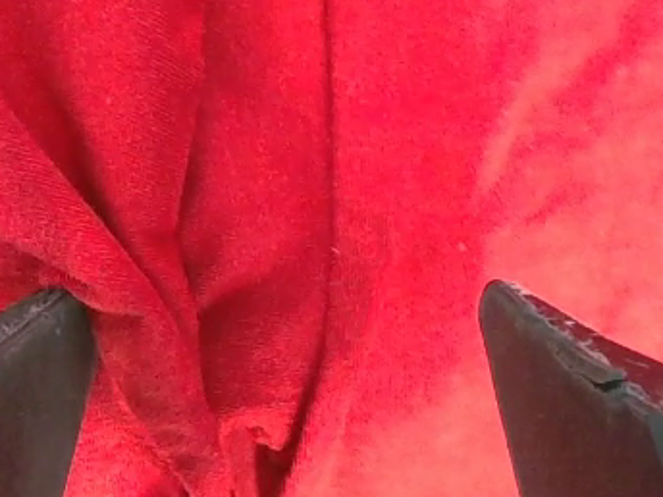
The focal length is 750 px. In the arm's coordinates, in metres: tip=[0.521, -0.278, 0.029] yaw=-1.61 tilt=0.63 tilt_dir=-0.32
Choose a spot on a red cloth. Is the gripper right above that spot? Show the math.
Red cloth: pixel (453, 24)
Where the gripper would land: (291, 299)
Gap right in the image ≈ 0.032 m
Gap up in the image ≈ 0.054 m
Image right, in the arm's axes = (cos(yaw), sin(yaw)) = (cos(-1.61), sin(-1.61)) = (-0.039, -0.999)
Image up, in the arm's axes = (-sin(yaw), cos(yaw)) = (0.999, -0.039)
Move = gap right × image right + gap up × image up = 0.032 × (-0.039, -0.999) + 0.054 × (0.999, -0.039) = (0.053, -0.034) m
Target = tip + move = (0.521, -0.278) + (0.053, -0.034) = (0.574, -0.312) m
Distance to move = √(0.053² + (-0.034)²) = 0.063 m
Lined up (within 0.02 m)? 0.063 ≥ 0.02, so no
